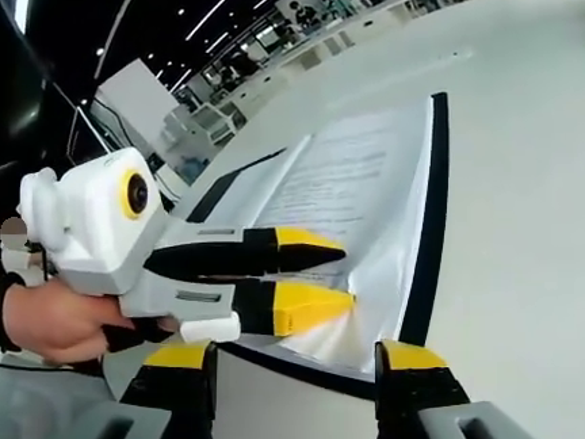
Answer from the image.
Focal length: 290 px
The picture puts the surface at (444, 207) at a depth of 17.4 cm.
The range from the camera to the surface at (229, 35) is 463.3 cm.
From the surface at (71, 283) to the surface at (291, 175) it is 26.1 cm.
